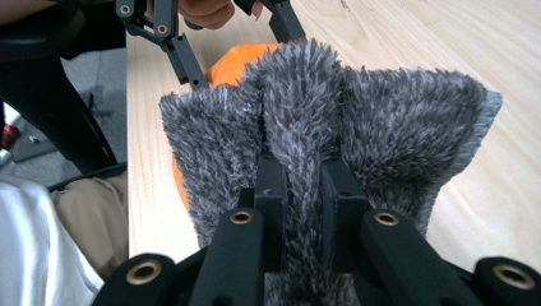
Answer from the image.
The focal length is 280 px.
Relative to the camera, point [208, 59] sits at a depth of 30.2 cm.
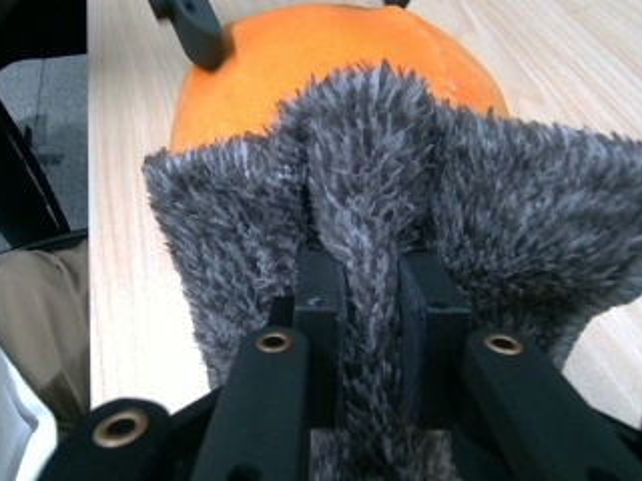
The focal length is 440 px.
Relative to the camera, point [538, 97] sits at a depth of 24.8 cm.
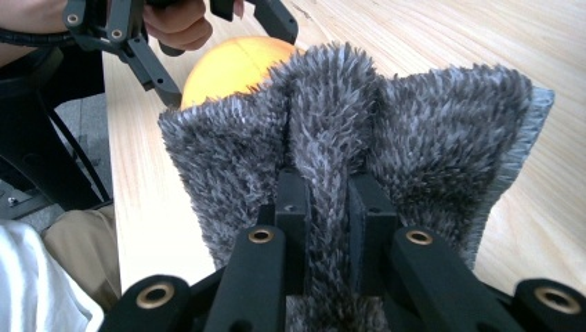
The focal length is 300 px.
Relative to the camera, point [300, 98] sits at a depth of 8.2 cm.
